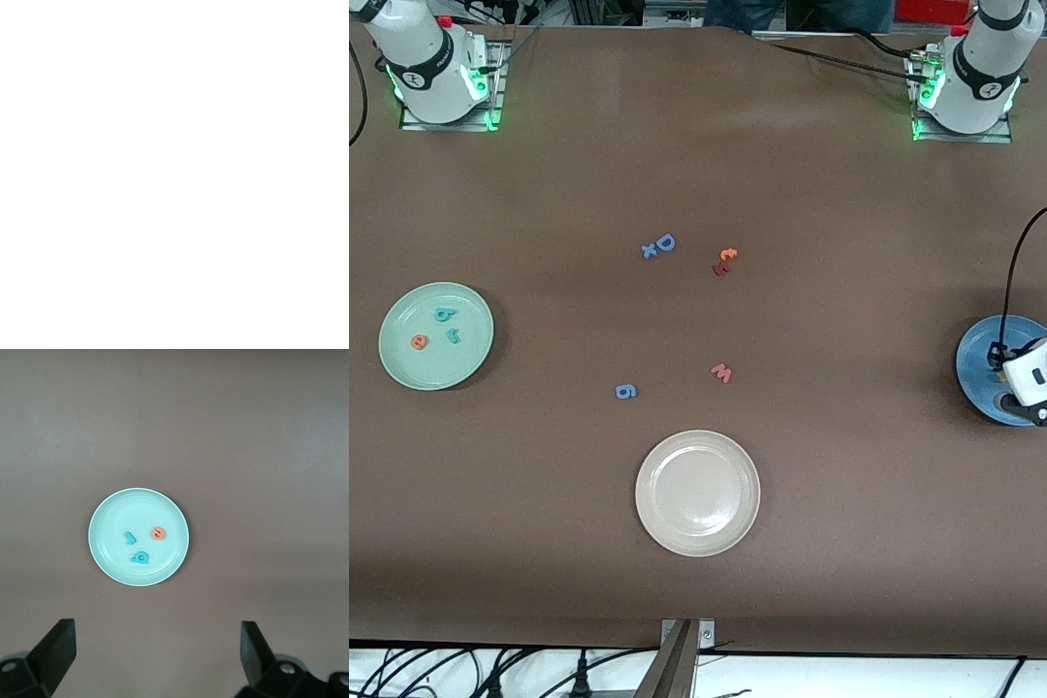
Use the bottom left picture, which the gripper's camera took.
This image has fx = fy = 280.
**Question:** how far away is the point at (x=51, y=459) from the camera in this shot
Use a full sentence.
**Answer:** Measured from the camera, the point at (x=51, y=459) is 567 millimeters away.

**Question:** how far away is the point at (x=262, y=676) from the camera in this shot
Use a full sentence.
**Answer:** Measured from the camera, the point at (x=262, y=676) is 108 millimeters away.

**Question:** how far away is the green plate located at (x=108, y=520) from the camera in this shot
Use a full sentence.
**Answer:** Measured from the camera, the green plate located at (x=108, y=520) is 573 millimeters away.

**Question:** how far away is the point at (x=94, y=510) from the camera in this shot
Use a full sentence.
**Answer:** Measured from the camera, the point at (x=94, y=510) is 579 millimeters away.

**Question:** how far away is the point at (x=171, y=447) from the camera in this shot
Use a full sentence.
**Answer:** Measured from the camera, the point at (x=171, y=447) is 555 millimeters away.

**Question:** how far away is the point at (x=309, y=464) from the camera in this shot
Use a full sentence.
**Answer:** Measured from the camera, the point at (x=309, y=464) is 549 millimeters away.

